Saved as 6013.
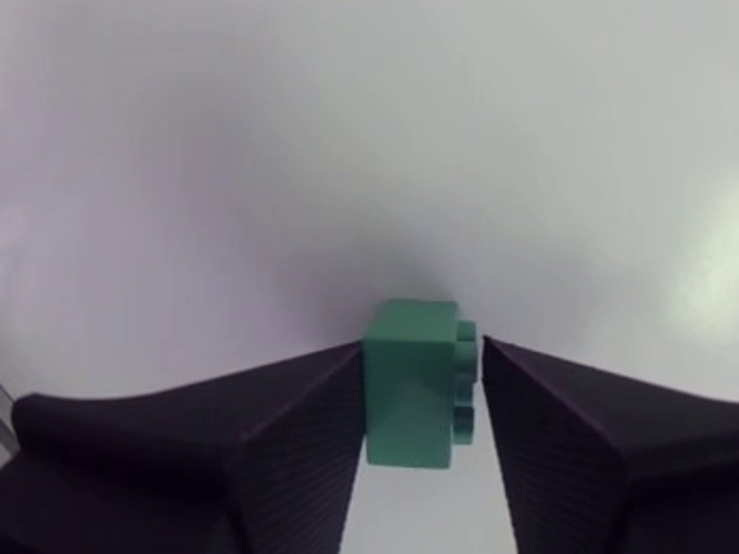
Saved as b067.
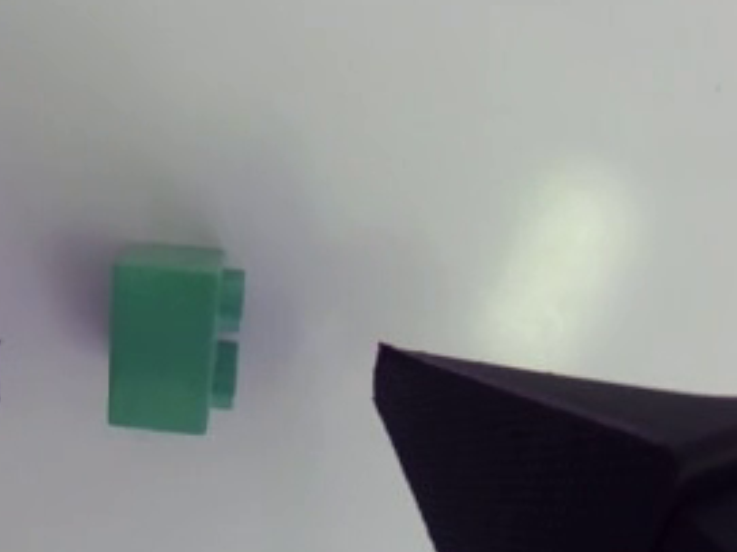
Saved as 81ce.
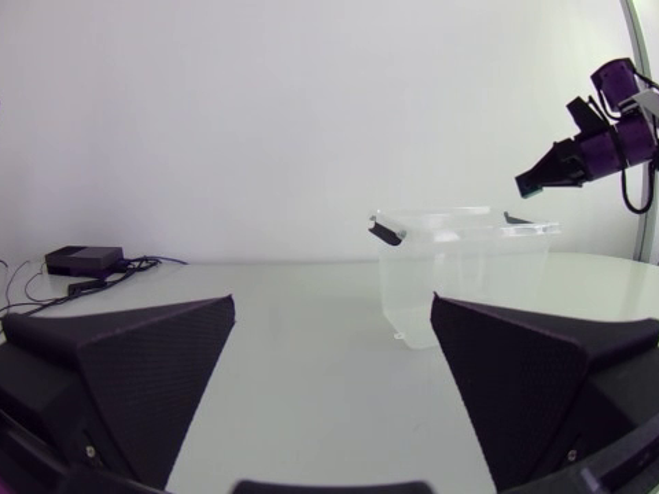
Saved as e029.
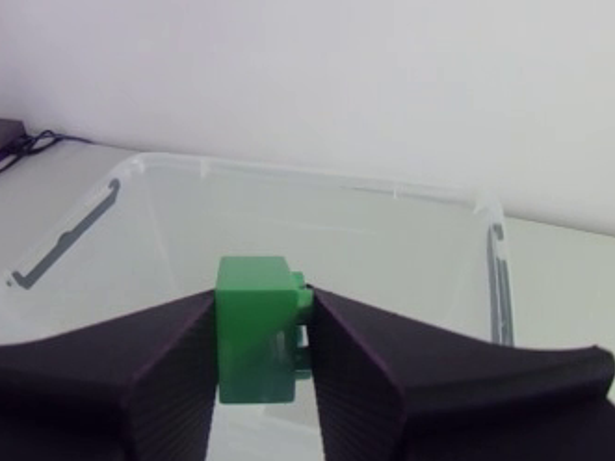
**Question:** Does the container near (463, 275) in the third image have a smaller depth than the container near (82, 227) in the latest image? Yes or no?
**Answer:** no

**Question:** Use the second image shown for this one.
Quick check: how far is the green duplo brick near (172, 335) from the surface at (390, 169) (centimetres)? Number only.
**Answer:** 6.2

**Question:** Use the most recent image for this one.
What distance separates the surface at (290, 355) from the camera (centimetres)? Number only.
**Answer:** 9.7

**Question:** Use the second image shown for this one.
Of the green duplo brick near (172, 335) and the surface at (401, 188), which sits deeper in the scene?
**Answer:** surface at (401, 188)

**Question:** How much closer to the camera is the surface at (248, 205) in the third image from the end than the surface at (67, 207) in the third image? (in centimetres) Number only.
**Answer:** 60.5

